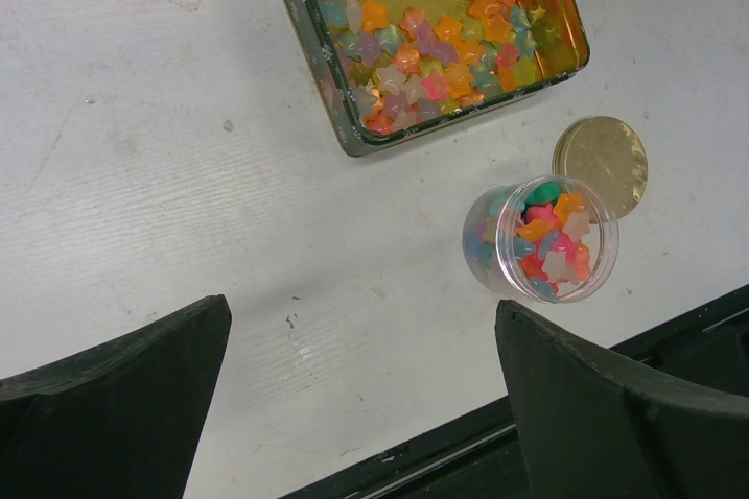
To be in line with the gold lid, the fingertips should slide 176mm to the right.
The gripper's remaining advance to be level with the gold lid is 205mm.
